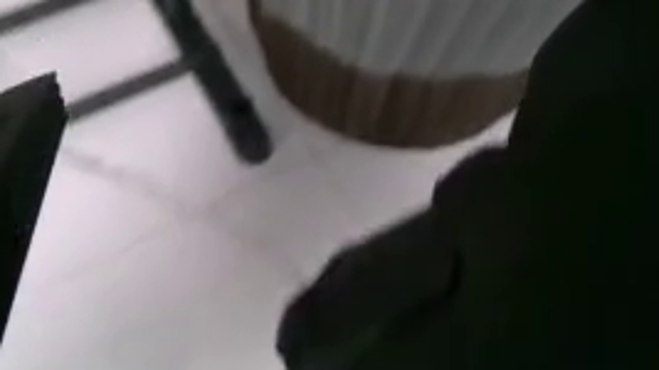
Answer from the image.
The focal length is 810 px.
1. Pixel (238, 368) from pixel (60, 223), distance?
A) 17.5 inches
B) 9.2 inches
B
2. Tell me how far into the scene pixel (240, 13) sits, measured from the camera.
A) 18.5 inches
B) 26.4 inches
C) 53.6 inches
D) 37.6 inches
D
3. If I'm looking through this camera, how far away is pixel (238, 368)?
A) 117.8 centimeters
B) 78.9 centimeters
B
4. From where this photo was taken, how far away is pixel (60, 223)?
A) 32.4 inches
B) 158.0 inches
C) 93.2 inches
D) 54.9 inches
A
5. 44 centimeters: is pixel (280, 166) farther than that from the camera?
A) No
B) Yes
B
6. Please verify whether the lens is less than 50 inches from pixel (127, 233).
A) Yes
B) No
A
